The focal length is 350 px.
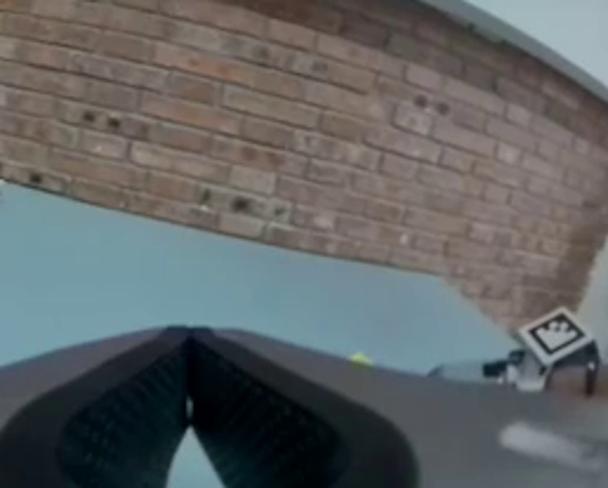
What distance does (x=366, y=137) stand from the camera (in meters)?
0.86

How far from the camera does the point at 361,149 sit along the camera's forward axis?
870 millimetres

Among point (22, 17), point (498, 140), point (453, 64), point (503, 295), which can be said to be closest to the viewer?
point (22, 17)

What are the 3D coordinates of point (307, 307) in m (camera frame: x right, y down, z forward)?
(0.008, 0.116, 0.678)

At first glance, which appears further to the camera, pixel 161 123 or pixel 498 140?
pixel 498 140

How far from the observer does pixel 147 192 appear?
2.463ft

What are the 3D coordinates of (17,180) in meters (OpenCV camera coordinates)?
(-0.656, -0.122, 0.641)

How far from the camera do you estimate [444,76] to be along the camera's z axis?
866 mm

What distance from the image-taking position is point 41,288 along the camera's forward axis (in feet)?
1.36

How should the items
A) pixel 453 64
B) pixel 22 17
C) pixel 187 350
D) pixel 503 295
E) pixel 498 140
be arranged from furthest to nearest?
pixel 503 295 → pixel 498 140 → pixel 453 64 → pixel 22 17 → pixel 187 350

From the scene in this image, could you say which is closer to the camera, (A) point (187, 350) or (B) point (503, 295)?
(A) point (187, 350)

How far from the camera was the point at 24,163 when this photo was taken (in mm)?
632

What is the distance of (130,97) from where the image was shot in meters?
0.66

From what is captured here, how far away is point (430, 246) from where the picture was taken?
1.05 m

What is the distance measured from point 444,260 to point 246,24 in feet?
2.75

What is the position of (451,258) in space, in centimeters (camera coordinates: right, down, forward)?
(43.0, 5.0, 109.2)

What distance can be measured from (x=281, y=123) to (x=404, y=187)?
0.37 metres

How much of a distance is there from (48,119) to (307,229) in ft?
2.22

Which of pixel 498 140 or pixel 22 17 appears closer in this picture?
pixel 22 17

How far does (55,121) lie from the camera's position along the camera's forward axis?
2.032ft

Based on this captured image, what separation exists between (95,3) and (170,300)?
0.64 m

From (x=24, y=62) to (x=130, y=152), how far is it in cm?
32.9

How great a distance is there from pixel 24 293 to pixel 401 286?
2.681 feet
